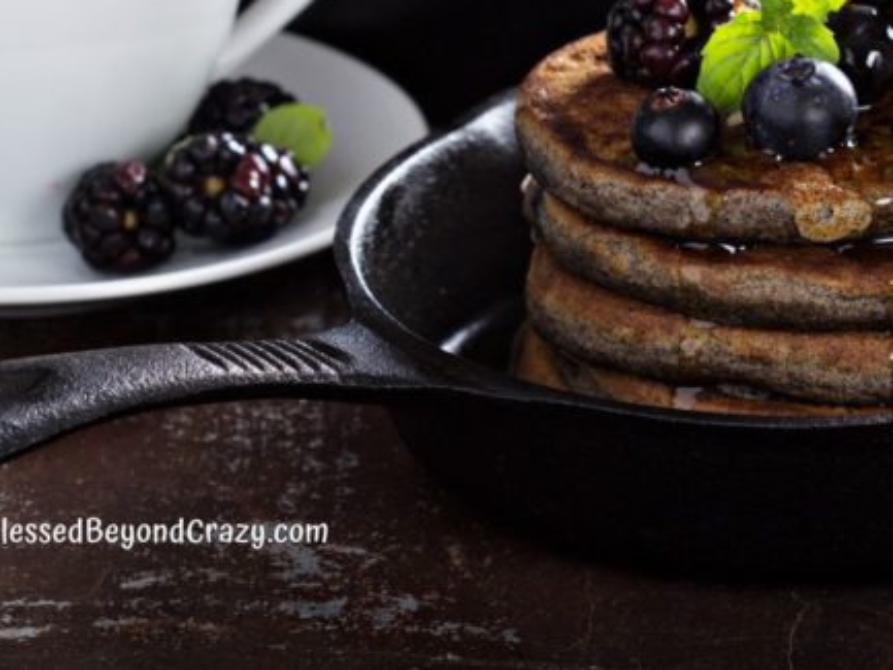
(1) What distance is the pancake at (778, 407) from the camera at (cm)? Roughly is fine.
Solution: 48
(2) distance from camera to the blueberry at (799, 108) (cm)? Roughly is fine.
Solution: 48
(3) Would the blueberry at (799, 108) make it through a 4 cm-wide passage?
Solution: Yep.
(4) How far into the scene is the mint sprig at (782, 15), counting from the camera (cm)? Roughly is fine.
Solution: 49
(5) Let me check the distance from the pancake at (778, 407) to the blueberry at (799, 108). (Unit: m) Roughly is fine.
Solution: 0.04
